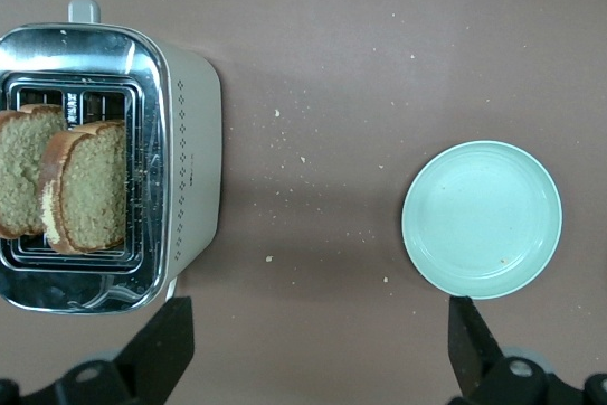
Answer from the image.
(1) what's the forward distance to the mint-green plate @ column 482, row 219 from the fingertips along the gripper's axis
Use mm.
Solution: 382
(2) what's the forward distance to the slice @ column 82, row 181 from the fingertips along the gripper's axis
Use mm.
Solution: 172
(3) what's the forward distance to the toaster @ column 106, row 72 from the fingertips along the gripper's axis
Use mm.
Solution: 197
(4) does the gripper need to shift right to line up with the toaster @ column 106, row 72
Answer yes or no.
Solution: no
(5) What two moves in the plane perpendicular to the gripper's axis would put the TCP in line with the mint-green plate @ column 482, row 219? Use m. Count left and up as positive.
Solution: [-0.178, -0.071]
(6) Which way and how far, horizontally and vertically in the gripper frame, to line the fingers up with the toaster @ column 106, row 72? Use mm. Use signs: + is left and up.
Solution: [189, 102]
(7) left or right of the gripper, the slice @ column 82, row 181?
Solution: left
